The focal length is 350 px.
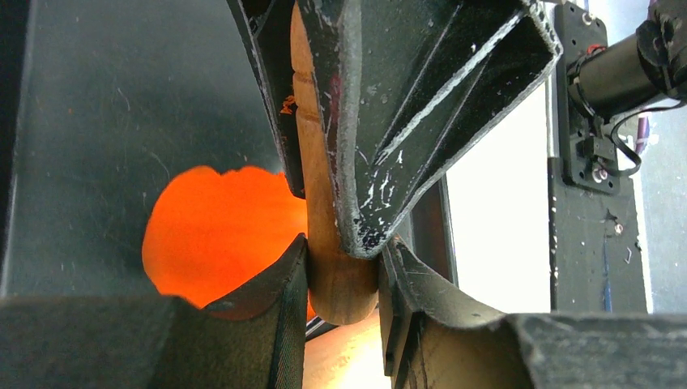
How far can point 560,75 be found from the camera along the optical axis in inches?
13.21

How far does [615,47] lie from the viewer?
0.996ft

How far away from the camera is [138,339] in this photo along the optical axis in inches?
1.24

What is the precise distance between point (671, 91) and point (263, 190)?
0.31 metres

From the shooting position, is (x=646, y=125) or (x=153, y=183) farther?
(x=646, y=125)

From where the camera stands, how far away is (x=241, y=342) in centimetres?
4.7

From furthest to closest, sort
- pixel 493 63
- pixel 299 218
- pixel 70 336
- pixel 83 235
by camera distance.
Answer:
1. pixel 299 218
2. pixel 83 235
3. pixel 493 63
4. pixel 70 336

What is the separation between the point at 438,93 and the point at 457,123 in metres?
0.02

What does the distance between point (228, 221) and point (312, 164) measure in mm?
105

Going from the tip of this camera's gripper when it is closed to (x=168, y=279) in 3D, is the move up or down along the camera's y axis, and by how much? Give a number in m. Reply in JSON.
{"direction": "down", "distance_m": 0.023}

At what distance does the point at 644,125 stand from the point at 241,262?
1.460 feet

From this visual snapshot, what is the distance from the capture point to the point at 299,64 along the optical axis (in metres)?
0.09

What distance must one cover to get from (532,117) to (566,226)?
0.333 feet

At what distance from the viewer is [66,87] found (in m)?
0.17

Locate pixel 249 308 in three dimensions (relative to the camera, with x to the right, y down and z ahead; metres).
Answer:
(-0.020, 0.023, 0.071)

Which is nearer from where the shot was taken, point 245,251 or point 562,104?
point 245,251

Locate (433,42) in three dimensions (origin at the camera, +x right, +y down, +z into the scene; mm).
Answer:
(20, -36, 83)

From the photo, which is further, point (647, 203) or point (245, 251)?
point (647, 203)

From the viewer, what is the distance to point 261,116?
0.691 ft

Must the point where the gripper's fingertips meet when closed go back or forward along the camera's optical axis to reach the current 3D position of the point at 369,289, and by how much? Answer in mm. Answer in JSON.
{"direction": "back", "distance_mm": 18}

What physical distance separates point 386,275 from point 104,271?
14.3 cm

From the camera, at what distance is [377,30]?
73 millimetres

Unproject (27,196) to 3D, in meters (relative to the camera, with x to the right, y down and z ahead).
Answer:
(-0.146, 0.001, 0.158)

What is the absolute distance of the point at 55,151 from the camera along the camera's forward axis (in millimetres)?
165

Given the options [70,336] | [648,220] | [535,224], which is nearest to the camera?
[70,336]

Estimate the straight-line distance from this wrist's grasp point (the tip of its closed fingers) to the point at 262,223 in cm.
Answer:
7.0

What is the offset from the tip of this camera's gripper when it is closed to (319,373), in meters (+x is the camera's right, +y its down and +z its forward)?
(-0.016, 0.075, 0.035)
